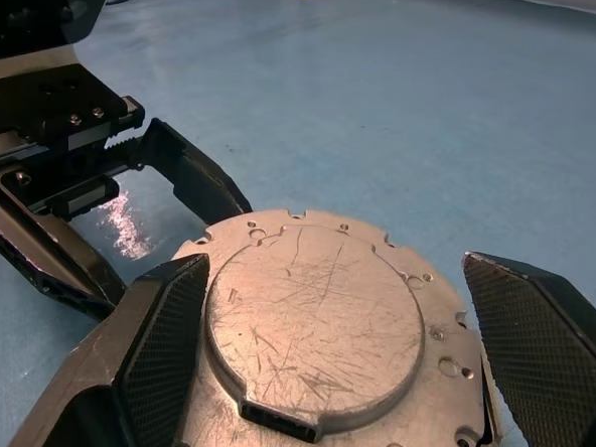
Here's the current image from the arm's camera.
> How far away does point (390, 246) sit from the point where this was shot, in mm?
123 mm
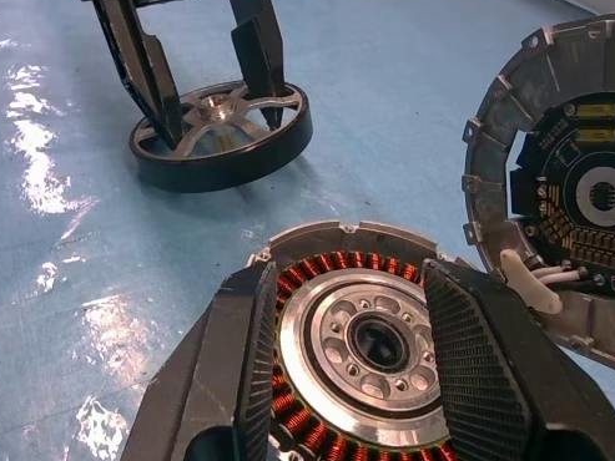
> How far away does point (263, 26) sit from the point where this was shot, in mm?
233 mm
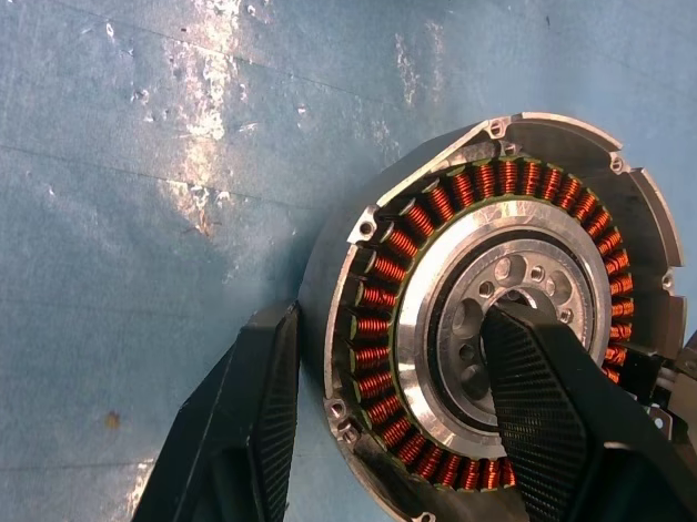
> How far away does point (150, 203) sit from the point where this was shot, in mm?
107 mm
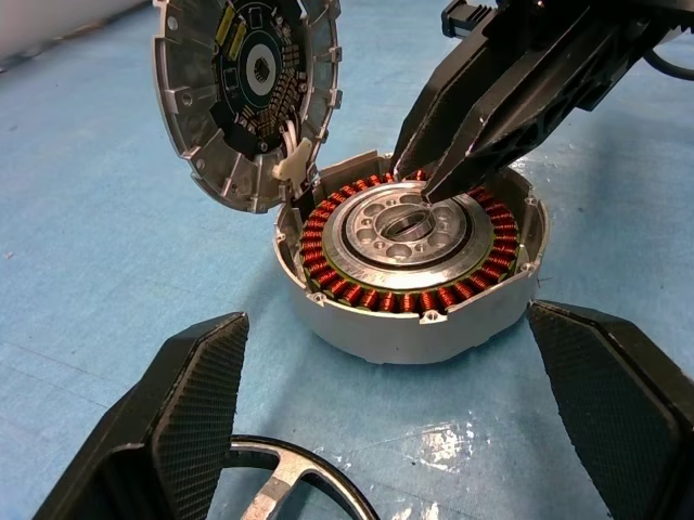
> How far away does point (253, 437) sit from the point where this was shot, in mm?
119 mm
